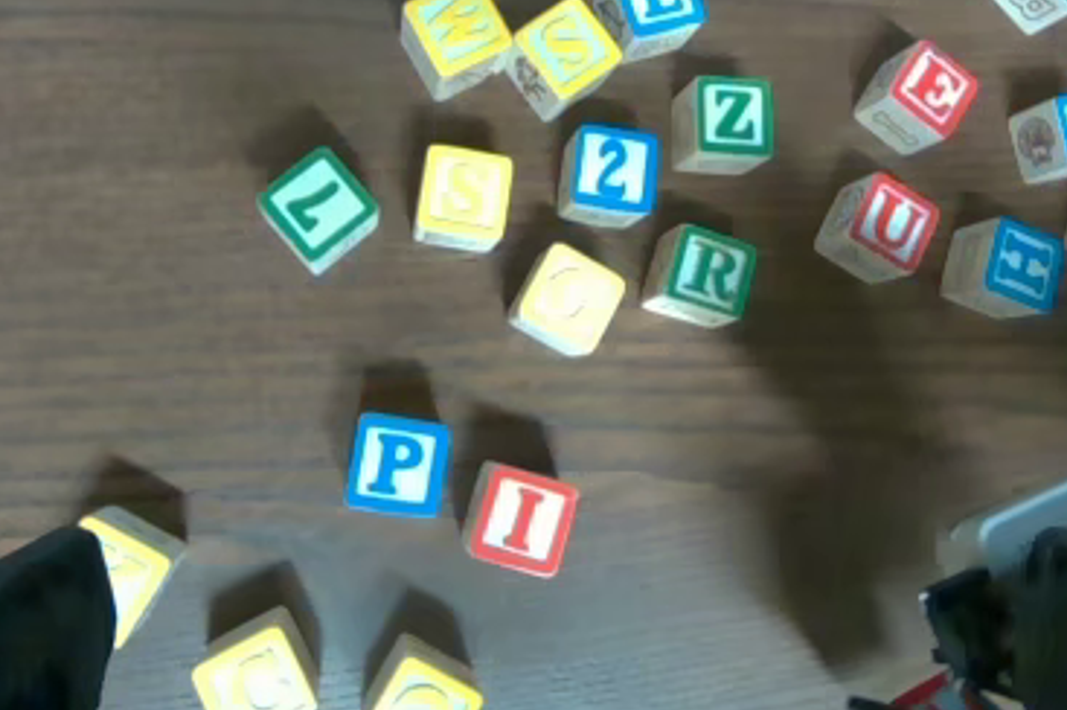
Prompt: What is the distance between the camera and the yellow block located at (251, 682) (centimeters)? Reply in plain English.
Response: The camera sees the yellow block located at (251, 682) at a depth of 29.1 centimeters.

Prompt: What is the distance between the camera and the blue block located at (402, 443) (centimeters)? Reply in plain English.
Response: The camera sees the blue block located at (402, 443) at a depth of 31.1 centimeters.

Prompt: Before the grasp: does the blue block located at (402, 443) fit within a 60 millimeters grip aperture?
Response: Yep.

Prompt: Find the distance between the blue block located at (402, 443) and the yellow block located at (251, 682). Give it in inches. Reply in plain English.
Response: The blue block located at (402, 443) and the yellow block located at (251, 682) sit about 3.4 inches from each other.

